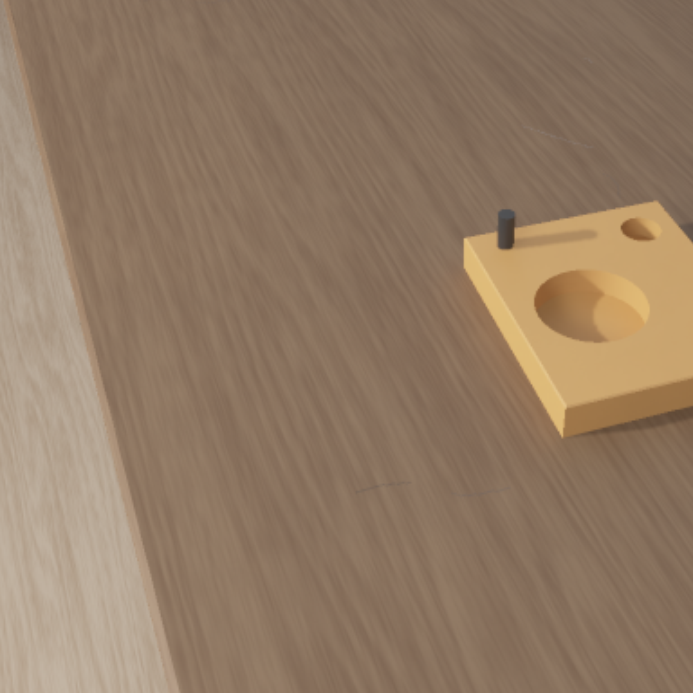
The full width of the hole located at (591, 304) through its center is 34mm.
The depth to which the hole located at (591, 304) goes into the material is 8mm.
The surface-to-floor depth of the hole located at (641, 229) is 7mm.
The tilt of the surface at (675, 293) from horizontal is 0°.
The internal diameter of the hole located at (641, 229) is 13mm.
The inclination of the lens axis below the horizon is 41°.
